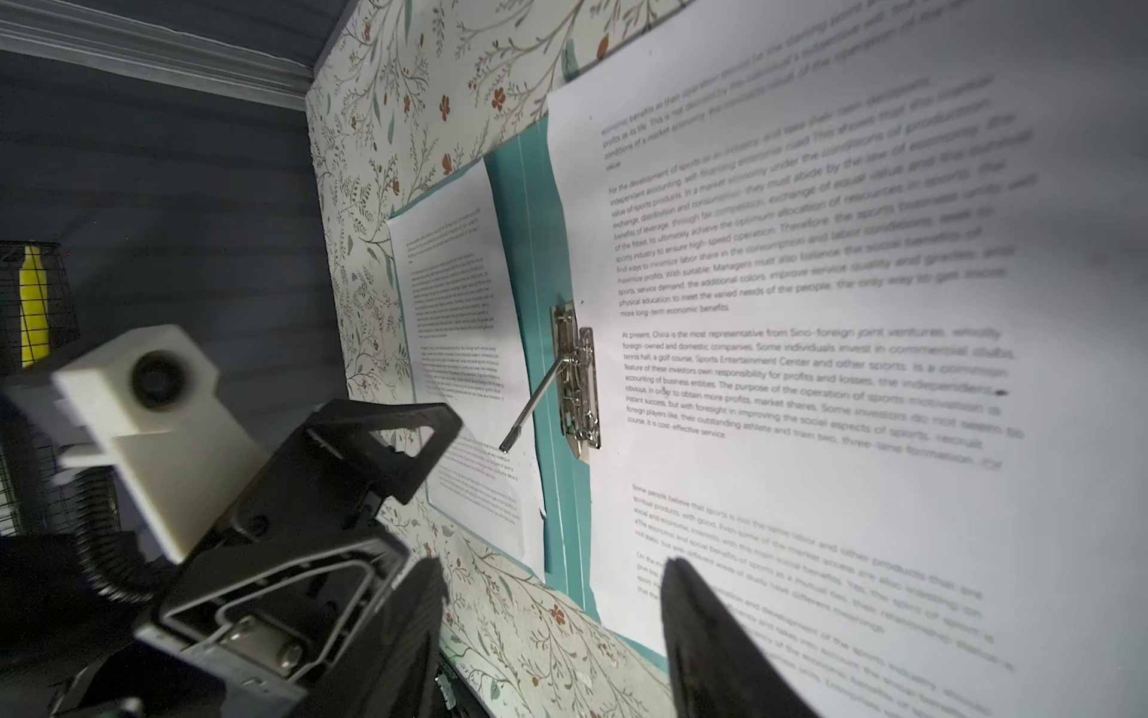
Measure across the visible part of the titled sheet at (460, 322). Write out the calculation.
Actual span ≈ 29.9 cm
Endpoints: (441, 188), (494, 546)
Span in the image = √((494 - 441)² + (546 - 188)²) = 362 px
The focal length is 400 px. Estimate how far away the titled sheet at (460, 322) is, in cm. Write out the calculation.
Distance from the camera = focal length × actual span / span in the image = 400 × 29.9 / 362 = 33.0 cm
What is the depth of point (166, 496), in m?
0.155
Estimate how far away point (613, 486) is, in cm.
24.5
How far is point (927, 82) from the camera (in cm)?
12.2
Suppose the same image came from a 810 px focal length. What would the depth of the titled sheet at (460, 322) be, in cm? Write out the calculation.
Distance from the camera = focal length × actual span / span in the image = 810 × 29.9 / 362 = 66.9 cm
